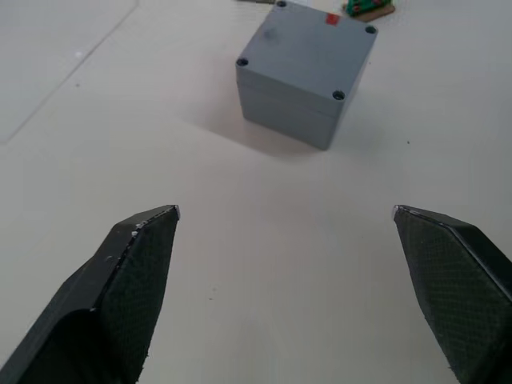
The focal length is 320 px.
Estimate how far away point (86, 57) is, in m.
0.307
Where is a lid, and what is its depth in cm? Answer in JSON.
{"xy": [308, 58], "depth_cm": 20.9}
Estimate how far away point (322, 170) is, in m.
0.235
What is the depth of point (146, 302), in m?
0.072
